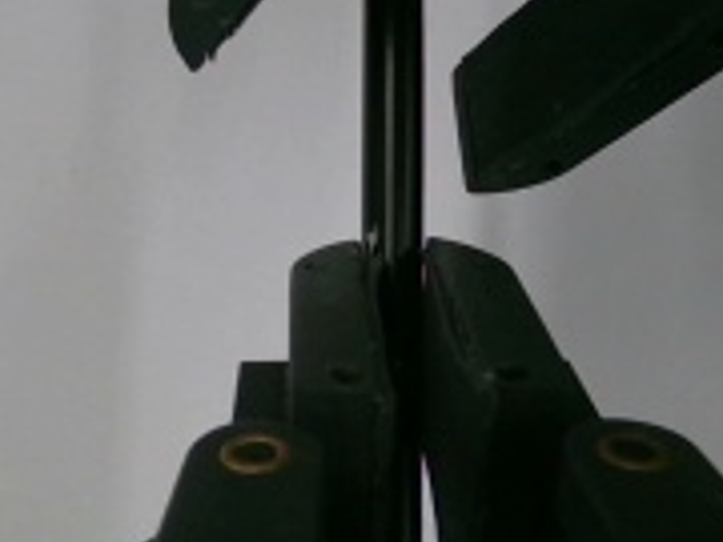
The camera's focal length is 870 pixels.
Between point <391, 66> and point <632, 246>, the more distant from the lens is point <632, 246>.
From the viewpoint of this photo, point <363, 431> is 0.072 metres away.
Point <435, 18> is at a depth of 0.237 metres.
